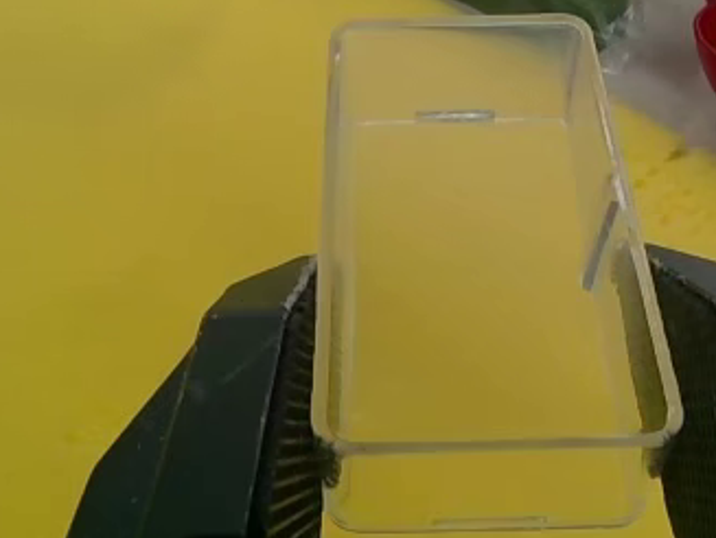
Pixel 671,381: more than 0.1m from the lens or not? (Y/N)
N
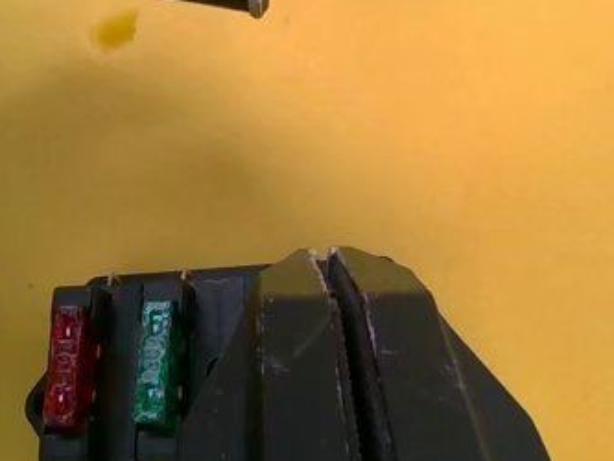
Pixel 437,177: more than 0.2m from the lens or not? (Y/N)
N
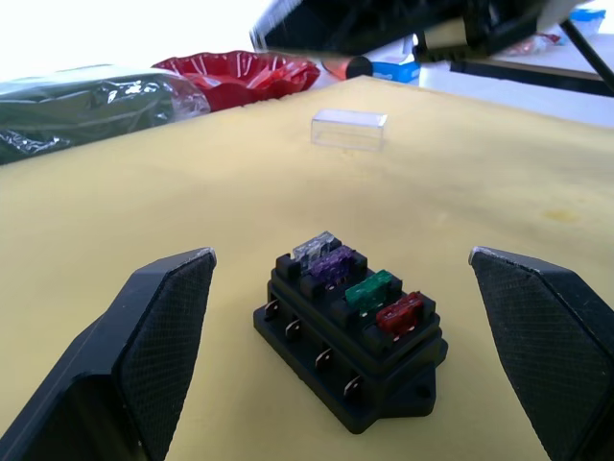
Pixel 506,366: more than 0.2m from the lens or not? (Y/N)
N
